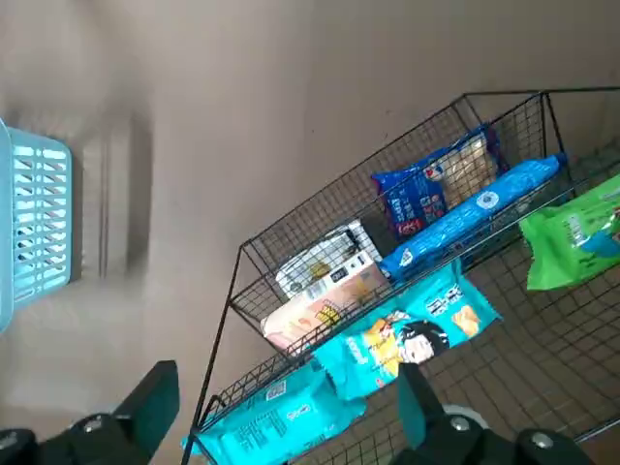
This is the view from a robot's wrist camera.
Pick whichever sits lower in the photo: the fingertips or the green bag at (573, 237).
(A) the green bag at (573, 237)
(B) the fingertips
B

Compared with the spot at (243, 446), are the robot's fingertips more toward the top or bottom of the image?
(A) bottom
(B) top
B

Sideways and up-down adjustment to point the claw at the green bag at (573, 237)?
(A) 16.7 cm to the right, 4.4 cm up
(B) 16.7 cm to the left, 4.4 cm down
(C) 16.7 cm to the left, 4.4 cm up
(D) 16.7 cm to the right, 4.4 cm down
A

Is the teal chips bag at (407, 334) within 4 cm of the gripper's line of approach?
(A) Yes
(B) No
B

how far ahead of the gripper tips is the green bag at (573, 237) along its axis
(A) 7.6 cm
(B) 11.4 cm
A

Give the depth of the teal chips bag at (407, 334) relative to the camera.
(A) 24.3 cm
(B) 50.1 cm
A

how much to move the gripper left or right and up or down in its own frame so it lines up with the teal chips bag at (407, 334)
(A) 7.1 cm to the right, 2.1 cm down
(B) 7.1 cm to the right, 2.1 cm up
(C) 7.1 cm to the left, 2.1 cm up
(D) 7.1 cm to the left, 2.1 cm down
A

